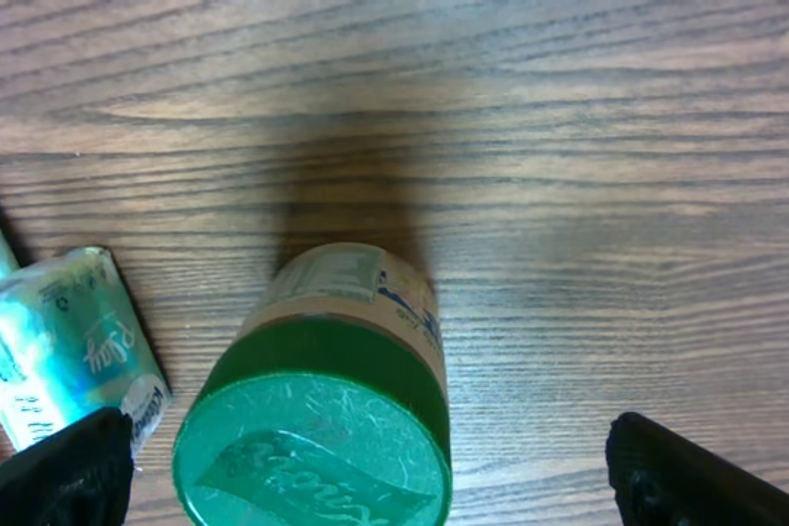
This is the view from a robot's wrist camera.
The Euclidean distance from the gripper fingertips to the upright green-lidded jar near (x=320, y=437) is 1.4 centimetres.
